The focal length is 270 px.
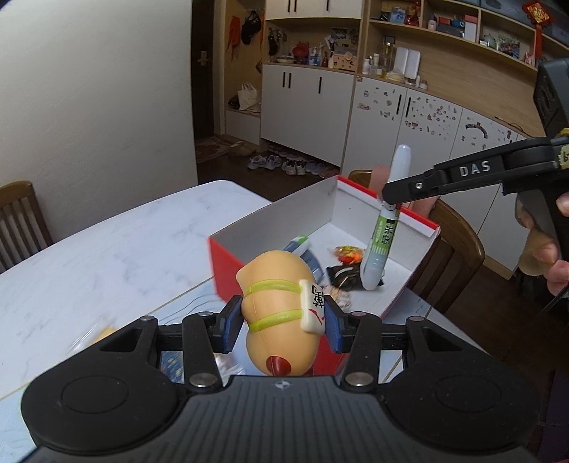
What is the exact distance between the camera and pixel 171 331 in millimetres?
92

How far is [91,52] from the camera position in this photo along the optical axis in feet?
2.167

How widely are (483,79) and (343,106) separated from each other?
1.146 meters

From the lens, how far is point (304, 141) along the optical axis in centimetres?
228.3

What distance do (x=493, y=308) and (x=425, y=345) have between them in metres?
1.795

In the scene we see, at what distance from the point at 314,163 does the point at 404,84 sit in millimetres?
1141

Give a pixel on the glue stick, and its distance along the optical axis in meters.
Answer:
(384, 231), 0.228 meters

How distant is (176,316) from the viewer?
0.344 metres

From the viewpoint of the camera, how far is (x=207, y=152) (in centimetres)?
269.1

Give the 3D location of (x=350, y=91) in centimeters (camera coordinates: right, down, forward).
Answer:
(51.8, -109.4, 173.4)

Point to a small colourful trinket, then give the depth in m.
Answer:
(348, 253), 0.444 m

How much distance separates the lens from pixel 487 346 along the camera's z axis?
41.23 inches

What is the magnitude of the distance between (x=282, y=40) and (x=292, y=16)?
0.436m

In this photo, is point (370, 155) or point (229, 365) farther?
point (370, 155)

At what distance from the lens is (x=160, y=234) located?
1.572 ft

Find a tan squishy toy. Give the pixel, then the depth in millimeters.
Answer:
[281, 313], 125 millimeters

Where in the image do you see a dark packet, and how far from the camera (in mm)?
[343,276], 391 mm

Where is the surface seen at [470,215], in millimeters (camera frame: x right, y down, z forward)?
(1306, -154, 1506)

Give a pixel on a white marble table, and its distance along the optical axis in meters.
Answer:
[106,249], 0.432 meters

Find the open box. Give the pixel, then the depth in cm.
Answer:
(274,220), 39.9 cm

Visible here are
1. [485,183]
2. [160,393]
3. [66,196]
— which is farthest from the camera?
[66,196]

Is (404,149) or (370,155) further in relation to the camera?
(370,155)

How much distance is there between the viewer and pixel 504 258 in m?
1.400
